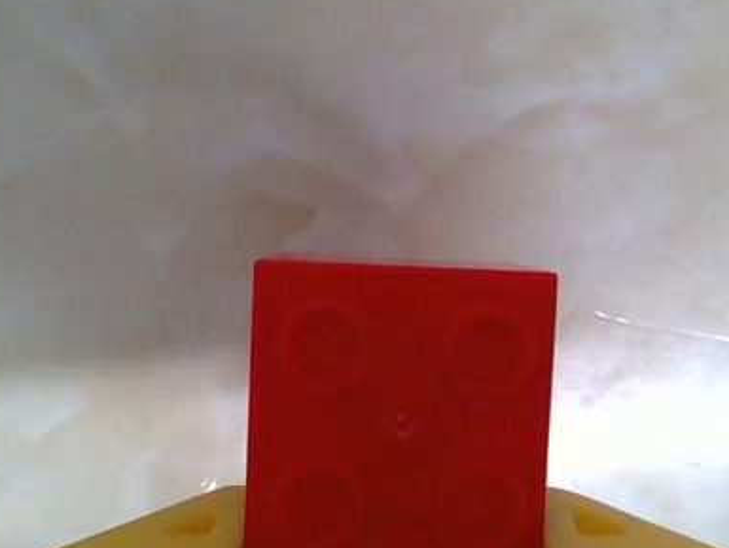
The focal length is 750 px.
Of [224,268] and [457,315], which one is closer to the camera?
[457,315]

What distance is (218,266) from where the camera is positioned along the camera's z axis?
11.8 cm

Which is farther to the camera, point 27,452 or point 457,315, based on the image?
point 27,452

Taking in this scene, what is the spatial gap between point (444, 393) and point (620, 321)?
2.19 inches

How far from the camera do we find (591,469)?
0.13m

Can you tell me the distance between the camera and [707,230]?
0.383 ft

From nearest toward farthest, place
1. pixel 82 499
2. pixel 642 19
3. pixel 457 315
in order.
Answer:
1. pixel 457 315
2. pixel 642 19
3. pixel 82 499

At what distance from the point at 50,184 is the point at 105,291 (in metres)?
0.02

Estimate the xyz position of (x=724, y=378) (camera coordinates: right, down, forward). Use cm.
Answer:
(6.1, 1.8, 12.4)

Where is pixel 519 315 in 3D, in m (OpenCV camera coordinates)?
(0.016, 0.004, 0.077)

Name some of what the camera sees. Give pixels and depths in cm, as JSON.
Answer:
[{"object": "red brick", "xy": [398, 480], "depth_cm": 7.7}]

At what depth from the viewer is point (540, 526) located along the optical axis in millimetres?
78

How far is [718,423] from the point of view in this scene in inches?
4.97

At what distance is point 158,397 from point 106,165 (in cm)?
3.8

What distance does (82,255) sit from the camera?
4.63 inches

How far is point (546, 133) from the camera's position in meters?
0.11

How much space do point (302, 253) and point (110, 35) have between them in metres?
0.04

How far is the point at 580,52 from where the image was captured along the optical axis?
4.30 inches
